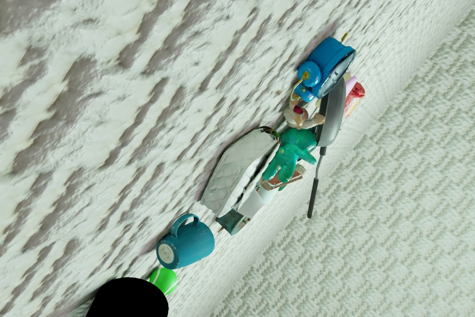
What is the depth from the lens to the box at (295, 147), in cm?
110.8
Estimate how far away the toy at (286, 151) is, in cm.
100.3
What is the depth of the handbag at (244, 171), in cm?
92.0
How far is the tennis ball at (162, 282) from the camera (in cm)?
105.8
